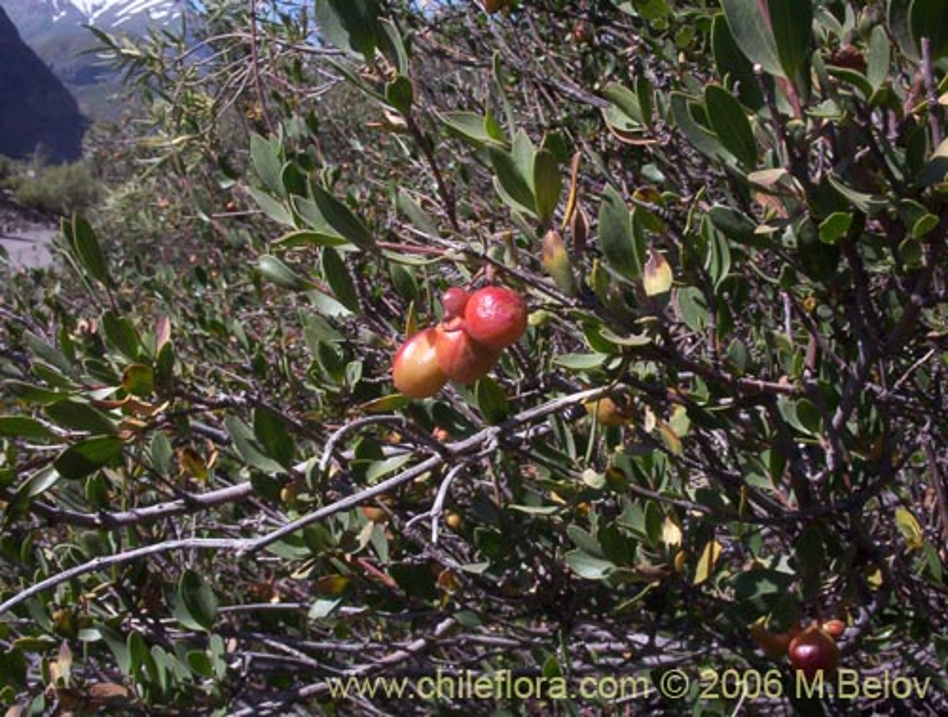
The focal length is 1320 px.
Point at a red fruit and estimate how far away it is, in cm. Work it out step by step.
Location: (418, 367)
Edges: (418, 397), (419, 332)
Span in the image = √((419 - 418)² + (397 - 332)²) = 65 px
Real span ≈ 1.8 cm
Depth = focal length × real span / span in the image = 1320 × 1.8 / 65 = 36.6 cm
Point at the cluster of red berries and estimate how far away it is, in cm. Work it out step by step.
Location: (459, 340)
Edges: (397, 387), (520, 296)
Span in the image = √((520 - 397)² + (387 - 296)²) = 153 px
Real span ≈ 4.3 cm
Depth = focal length × real span / span in the image = 1320 × 4.3 / 153 = 37.1 cm
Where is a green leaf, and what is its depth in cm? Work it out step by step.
Location: (734, 65)
Edges: (715, 16), (757, 109)
Span in the image = √((757 - 715)² + (109 - 16)²) = 102 px
Real span ≈ 2.9 cm
Depth = focal length × real span / span in the image = 1320 × 2.9 / 102 = 37.5 cm
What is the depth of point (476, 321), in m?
0.363
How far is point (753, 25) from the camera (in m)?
0.342
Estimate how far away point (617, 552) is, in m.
0.476
